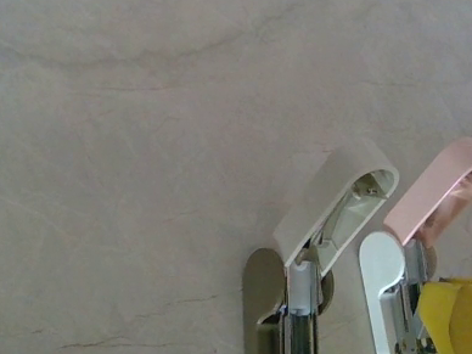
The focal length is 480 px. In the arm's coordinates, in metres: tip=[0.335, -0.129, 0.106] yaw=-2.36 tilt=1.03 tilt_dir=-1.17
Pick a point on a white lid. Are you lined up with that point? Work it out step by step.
White lid: pixel (331, 203)
Going straight down, the gripper lands at: (79, 338)
Gap right in the picture ≈ 0.067 m
Gap up in the picture ≈ 0.042 m
Picture right, in the arm's axes = (cos(yaw), sin(yaw)) = (cos(-2.36), sin(-2.36)) = (-0.710, -0.704)
Picture up, in the arm's axes = (-sin(yaw), cos(yaw)) = (0.704, -0.710)
Move = gap right × picture right + gap up × picture up = 0.067 × (-0.710, -0.704) + 0.042 × (0.704, -0.710) = (-0.018, -0.077) m
Goal = tip + move = (0.335, -0.129) + (-0.018, -0.077) = (0.317, -0.206) m
Distance to move = √((-0.018)² + (-0.077)²) = 0.079 m
Lined up (within 0.02 m)? 0.079 ≥ 0.02, so no
